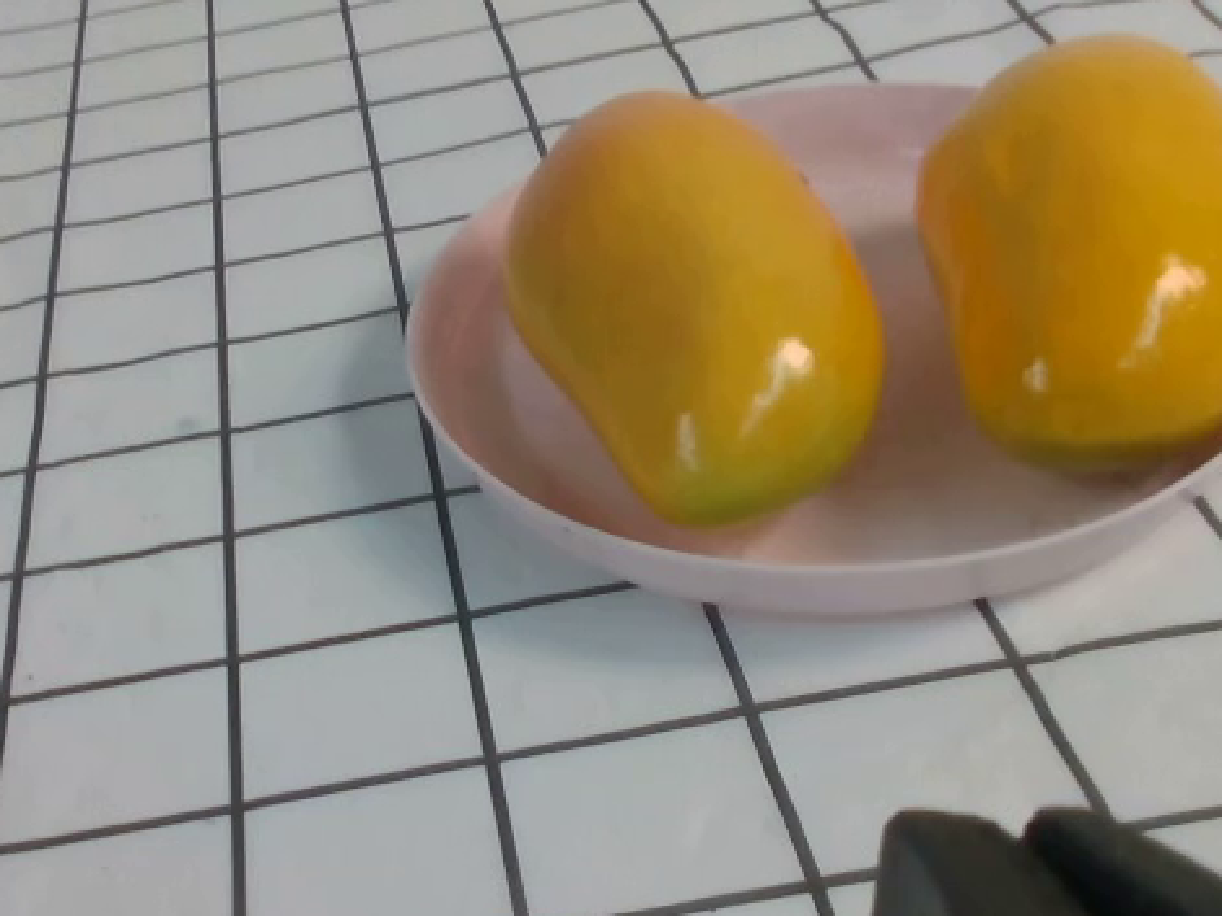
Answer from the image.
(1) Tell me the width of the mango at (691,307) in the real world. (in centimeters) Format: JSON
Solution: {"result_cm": 6.1}
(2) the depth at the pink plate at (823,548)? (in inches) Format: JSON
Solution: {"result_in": 12.1}
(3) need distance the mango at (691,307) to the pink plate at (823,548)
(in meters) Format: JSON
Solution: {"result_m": 0.054}
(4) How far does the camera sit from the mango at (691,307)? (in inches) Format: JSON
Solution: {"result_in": 11.6}
